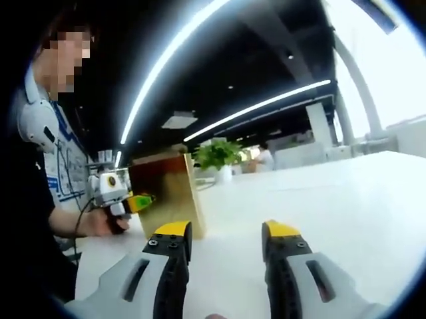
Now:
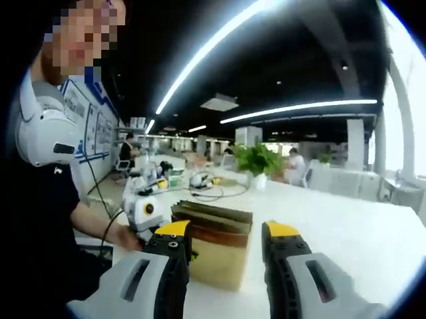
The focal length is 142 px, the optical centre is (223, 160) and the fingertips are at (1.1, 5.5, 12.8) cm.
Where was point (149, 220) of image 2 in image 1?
[114, 192]
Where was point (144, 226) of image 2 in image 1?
[110, 196]
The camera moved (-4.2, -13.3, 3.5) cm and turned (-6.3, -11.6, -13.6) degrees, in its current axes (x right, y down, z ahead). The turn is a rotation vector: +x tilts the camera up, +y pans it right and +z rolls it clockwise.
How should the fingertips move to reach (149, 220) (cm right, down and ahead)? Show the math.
In image 1: (114, 192)
Lens distortion: too large to triangulate
Depth by eye ≈ 24.3 cm
Right of the camera ≈ -15.3 cm
Down from the camera ≈ 12.6 cm
From the fingertips = (right, down, depth) - fingertips = (-15.3, 12.6, 24.3) - (1.1, 5.5, 12.8) = (-16.4, 7.1, 11.5) cm
Would closing now pinch that exact spot? no
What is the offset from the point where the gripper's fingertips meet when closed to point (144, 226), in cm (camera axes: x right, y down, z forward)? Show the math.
In image 1: (110, 196)
Lens distortion: too large to triangulate
Depth by eye ≈ 23.0 cm
Right of the camera ≈ -15.9 cm
Down from the camera ≈ 13.3 cm
From the fingertips = (right, down, depth) - fingertips = (-15.9, 13.3, 23.0) - (1.1, 5.5, 12.8) = (-17.0, 7.8, 10.2) cm
Would closing now pinch that exact spot? no
